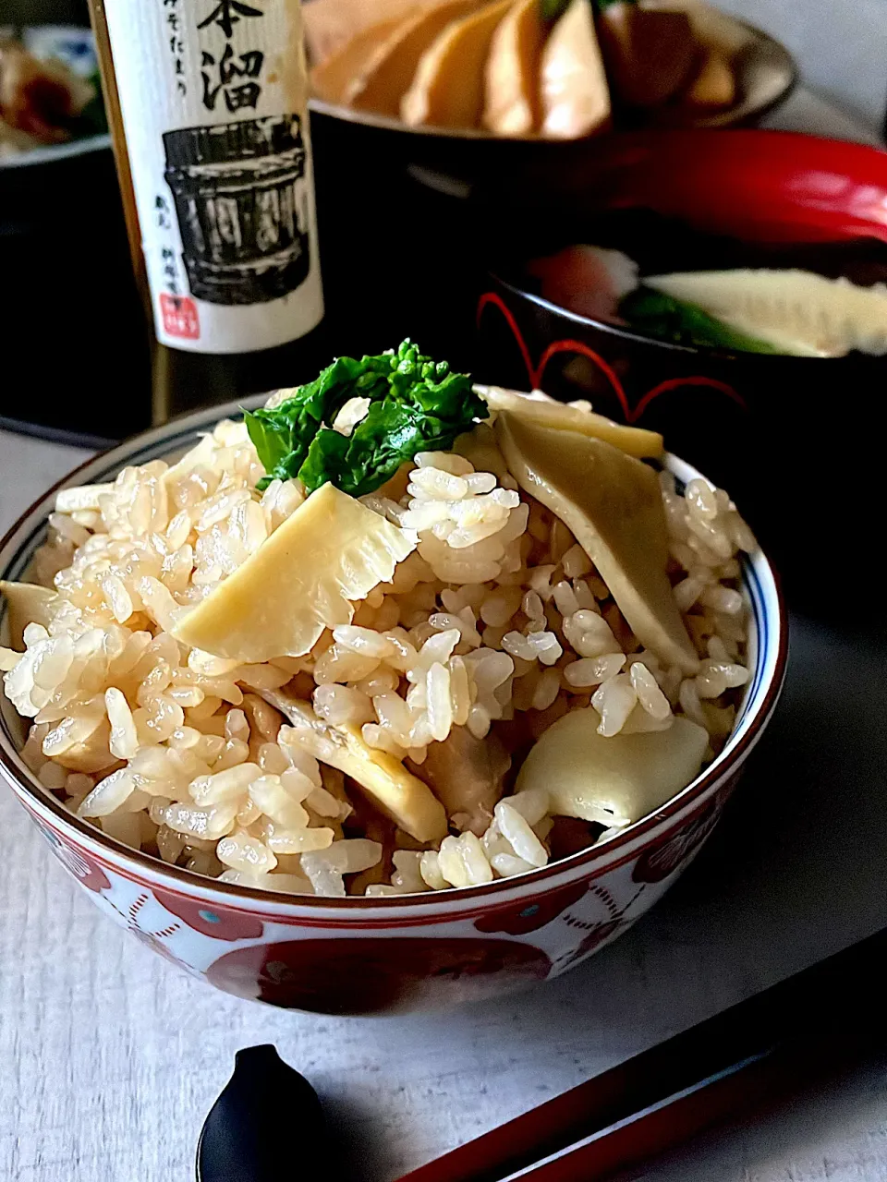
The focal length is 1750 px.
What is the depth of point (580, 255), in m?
0.346
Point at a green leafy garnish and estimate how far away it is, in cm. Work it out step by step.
Location: (382, 430)
Edge pixels: (259, 454), (469, 388)
Size in pixels = √((469 − 259)² + (454 − 388)²) = 220 px
True size ≈ 3.3 cm
Depth = focal length × true size / size in pixels = 1750 × 3.3 / 220 = 26.2 cm
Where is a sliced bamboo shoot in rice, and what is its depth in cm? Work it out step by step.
Location: (607, 523)
Edge pixels: (507, 412), (697, 667)
Size in pixels = √((697 − 507)² + (667 − 412)²) = 318 px
True size ≈ 4.7 cm
Depth = focal length × true size / size in pixels = 1750 × 4.7 / 318 = 25.9 cm
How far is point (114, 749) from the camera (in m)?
0.242
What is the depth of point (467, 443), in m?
0.262
